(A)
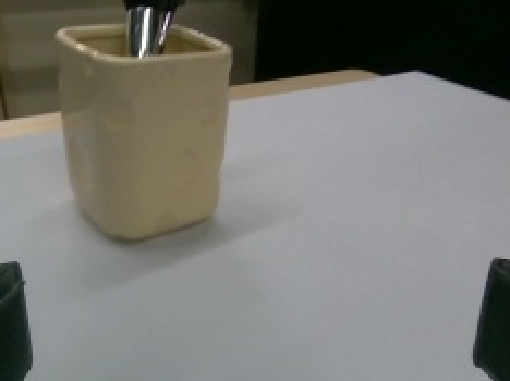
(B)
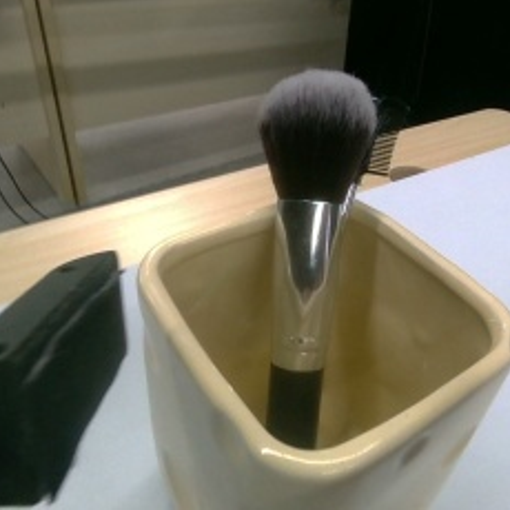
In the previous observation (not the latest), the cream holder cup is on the left.
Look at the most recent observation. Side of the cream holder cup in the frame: right.
